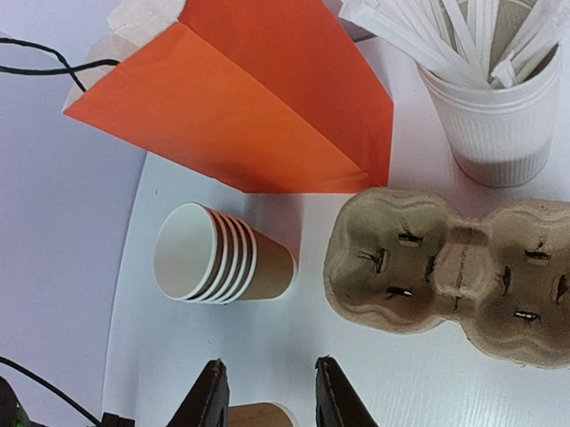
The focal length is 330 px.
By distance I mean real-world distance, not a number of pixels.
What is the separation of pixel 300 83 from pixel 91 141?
560 mm

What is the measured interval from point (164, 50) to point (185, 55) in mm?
12

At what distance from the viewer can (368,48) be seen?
399mm

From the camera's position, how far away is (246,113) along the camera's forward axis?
0.210m

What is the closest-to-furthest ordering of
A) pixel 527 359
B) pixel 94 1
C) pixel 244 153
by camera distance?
pixel 527 359, pixel 244 153, pixel 94 1

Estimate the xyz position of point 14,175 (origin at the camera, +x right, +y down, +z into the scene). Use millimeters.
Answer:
(-490, -68, 451)

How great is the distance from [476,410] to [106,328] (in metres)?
0.662

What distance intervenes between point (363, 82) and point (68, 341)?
0.674 metres

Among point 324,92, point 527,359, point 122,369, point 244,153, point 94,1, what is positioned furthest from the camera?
point 122,369

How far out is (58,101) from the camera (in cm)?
51.6

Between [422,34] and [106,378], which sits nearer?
[422,34]

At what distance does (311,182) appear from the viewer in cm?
34.0

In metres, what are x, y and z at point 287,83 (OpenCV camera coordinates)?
(0.002, -0.081, 0.193)

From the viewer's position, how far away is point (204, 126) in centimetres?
23.9

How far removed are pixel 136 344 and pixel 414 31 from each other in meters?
0.609

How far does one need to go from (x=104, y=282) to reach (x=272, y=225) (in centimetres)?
42.4

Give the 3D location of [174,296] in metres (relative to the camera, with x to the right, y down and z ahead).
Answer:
(-0.095, 0.072, 0.265)

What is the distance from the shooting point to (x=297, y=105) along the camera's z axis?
0.201 meters

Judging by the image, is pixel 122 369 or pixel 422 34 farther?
pixel 122 369

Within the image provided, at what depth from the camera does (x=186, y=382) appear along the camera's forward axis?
0.424 metres

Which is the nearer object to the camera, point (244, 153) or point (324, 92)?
point (324, 92)

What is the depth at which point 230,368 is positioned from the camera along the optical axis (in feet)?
1.264

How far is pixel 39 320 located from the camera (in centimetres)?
47.7
